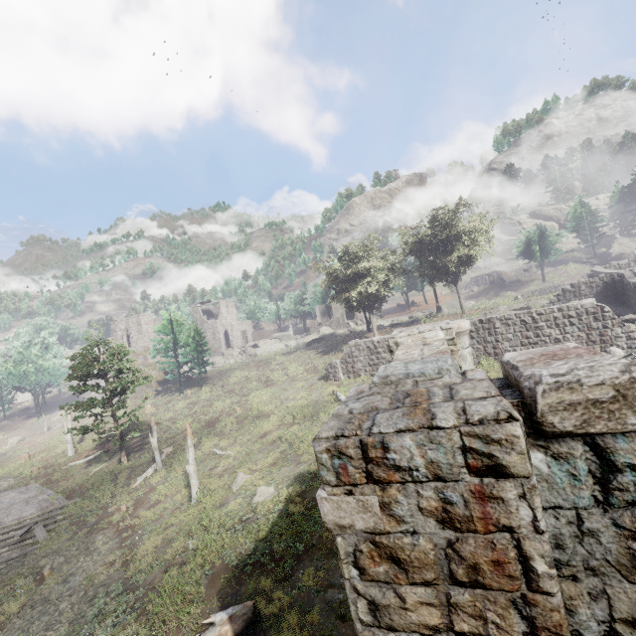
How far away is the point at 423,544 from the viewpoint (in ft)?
6.59

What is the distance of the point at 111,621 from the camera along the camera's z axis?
9.08 metres

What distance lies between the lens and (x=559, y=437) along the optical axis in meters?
2.00

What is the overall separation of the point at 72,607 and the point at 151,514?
4674mm

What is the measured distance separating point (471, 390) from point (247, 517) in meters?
12.0

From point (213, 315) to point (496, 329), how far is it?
196 ft

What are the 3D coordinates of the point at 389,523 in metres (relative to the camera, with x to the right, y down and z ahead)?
(0.46, 1.33, 2.07)

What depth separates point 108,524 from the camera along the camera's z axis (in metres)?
16.0

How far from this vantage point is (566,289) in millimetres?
24703

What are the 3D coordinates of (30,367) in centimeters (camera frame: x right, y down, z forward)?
(-4365, 746, 4825)

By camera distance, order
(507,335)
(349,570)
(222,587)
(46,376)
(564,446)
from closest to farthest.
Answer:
(564,446)
(349,570)
(222,587)
(507,335)
(46,376)

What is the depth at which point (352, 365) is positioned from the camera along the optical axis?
25.0 meters

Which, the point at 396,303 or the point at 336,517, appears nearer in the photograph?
the point at 336,517

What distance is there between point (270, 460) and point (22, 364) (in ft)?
170

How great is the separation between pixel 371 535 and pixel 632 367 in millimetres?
1885

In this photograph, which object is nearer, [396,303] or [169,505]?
[169,505]

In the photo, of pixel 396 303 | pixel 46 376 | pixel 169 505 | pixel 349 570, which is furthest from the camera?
pixel 396 303

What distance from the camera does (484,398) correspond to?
2164 millimetres

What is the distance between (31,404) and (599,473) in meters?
87.1

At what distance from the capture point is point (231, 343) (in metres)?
63.9

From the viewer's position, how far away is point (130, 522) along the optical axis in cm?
1522

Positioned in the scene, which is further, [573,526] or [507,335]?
[507,335]

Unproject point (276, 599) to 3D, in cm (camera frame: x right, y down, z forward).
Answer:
(-104, 709, 800)
